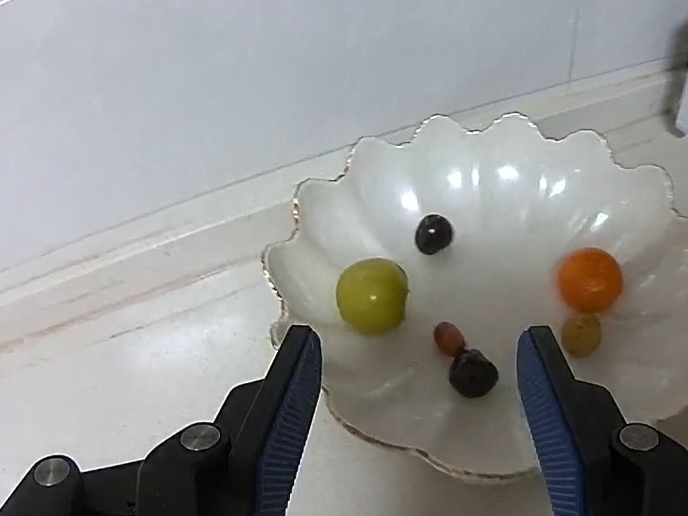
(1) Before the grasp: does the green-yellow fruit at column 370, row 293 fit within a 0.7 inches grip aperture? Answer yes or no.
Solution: no
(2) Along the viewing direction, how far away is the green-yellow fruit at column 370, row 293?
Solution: roughly 12.3 inches
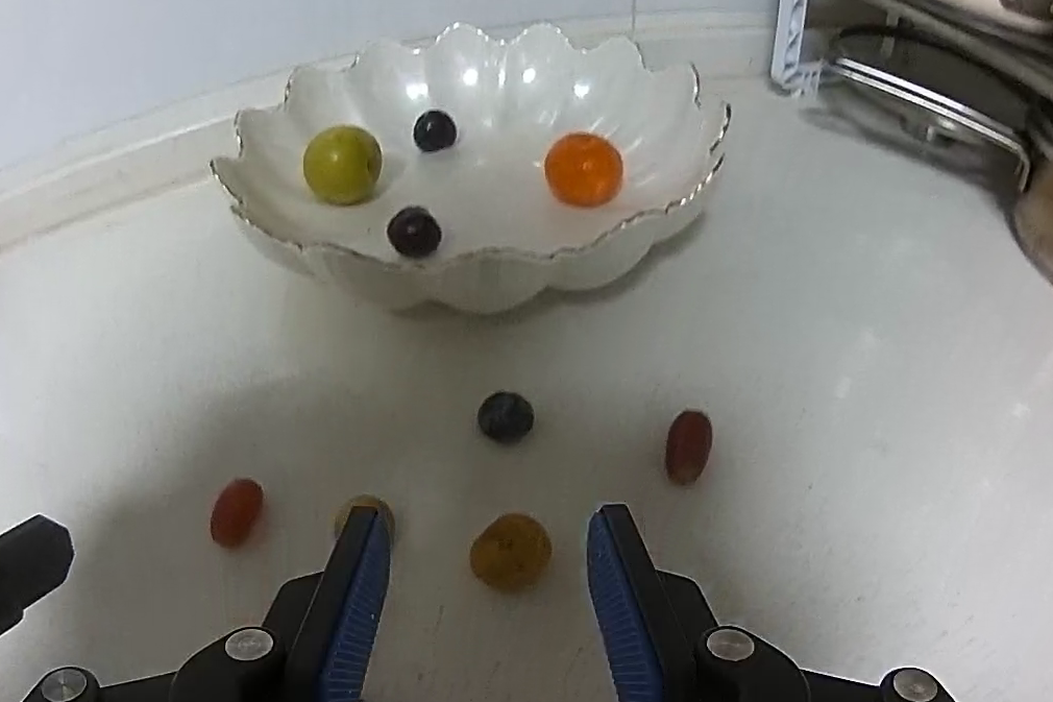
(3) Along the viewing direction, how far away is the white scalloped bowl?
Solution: roughly 17.0 inches
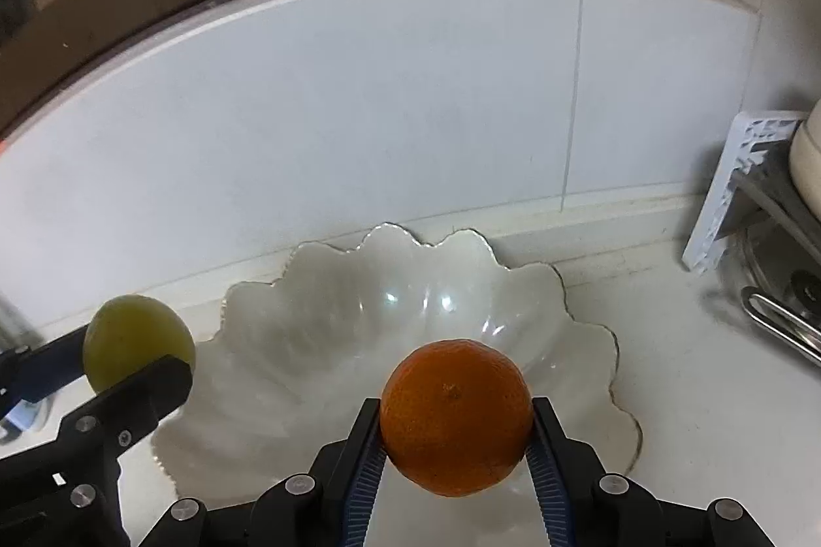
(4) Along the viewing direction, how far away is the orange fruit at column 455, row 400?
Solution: roughly 3.9 inches
